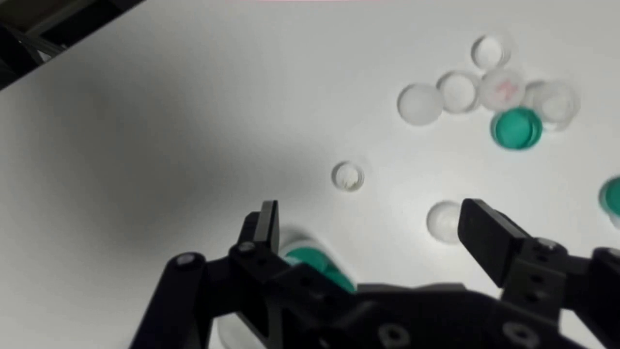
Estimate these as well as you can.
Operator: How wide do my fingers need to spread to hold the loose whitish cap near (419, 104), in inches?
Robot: I'd put it at 1.8 in.
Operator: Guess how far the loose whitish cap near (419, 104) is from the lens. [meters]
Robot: 0.323 m or so.
